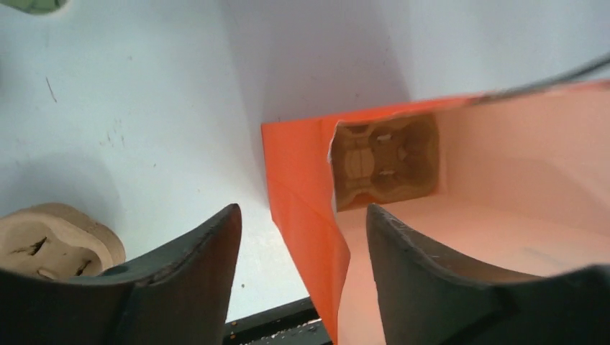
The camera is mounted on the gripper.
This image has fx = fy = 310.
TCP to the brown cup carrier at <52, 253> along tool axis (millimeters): 53
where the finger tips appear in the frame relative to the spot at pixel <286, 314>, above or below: above
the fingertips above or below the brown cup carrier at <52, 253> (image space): above
